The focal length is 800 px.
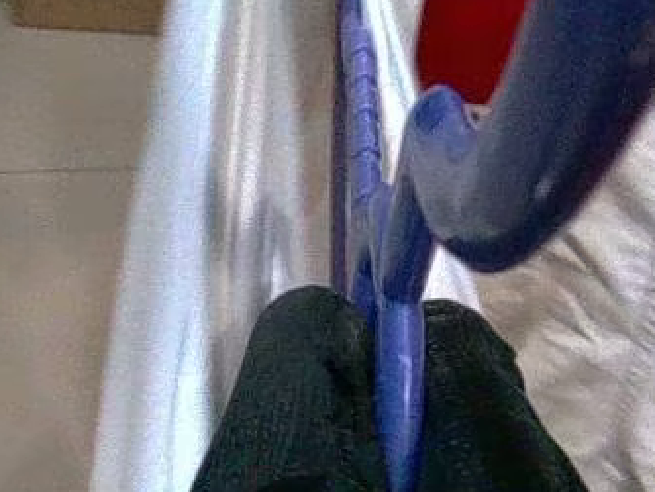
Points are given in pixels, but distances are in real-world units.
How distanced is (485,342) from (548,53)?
3.4cm

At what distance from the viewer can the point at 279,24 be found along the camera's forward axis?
0.576 feet

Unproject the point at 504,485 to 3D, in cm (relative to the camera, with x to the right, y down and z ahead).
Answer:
(1.4, 1.9, 6.2)

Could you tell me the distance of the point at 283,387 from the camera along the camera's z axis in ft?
0.228

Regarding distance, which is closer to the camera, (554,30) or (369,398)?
(554,30)

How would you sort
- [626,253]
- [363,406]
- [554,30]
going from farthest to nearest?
1. [626,253]
2. [363,406]
3. [554,30]

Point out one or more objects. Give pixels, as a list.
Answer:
- blue hanger (597, 8)

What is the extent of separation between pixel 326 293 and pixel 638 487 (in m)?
0.458

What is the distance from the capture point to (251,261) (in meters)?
0.146

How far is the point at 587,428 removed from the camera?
47.3 centimetres

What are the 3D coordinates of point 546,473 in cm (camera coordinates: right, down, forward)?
(1.7, 1.8, 6.4)

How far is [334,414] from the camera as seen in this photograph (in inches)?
2.63

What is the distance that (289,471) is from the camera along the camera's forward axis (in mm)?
61

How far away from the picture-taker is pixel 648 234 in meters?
0.404

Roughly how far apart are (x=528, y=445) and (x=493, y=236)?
1.9 cm

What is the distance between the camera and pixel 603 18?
4.7 cm

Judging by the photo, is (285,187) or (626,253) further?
(626,253)
